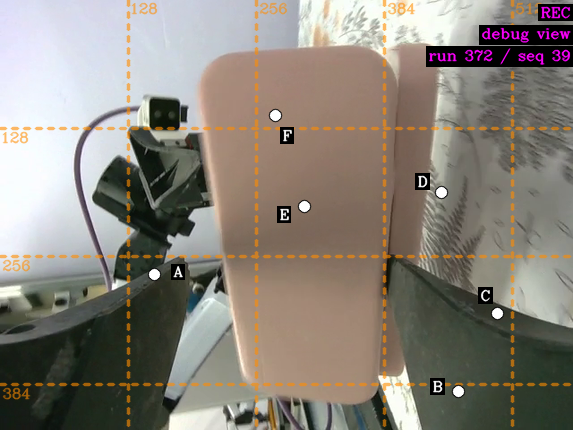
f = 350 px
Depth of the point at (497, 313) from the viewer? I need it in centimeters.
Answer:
8.3 cm.
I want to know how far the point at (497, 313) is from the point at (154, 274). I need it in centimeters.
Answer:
9.9 cm.
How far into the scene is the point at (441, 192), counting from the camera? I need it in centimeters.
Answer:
20.7 cm.
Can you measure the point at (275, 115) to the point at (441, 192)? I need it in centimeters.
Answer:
13.2 cm.
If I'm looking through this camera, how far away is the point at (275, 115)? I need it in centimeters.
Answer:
11.7 cm.
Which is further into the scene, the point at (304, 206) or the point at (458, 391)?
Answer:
The point at (304, 206).
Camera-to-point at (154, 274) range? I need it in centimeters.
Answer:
11.5 cm.
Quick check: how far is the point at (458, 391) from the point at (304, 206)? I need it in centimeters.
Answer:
7.3 cm.
